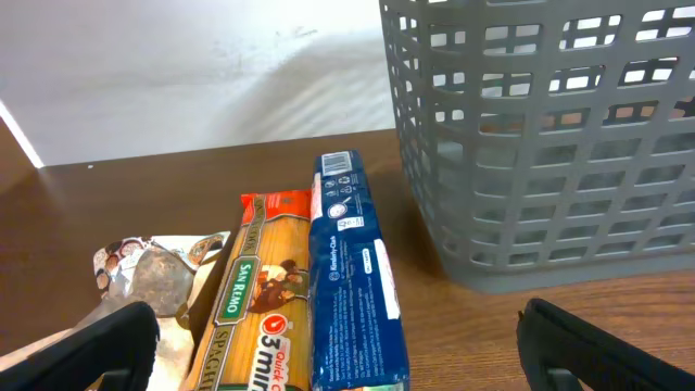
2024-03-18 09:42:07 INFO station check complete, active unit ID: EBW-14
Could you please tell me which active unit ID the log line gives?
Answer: The active unit ID in the log line is EBW-14.
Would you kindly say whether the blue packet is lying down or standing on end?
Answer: The blue packet is lying down on the table.
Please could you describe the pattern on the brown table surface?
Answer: The brown table surface has a wood-grain pattern.
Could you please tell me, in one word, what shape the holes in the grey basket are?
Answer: Rectangular
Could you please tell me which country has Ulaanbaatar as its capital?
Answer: Ulaanbaatar is the capital of Mongolia.
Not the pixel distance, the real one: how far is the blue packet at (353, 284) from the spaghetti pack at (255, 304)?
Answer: roughly 98mm
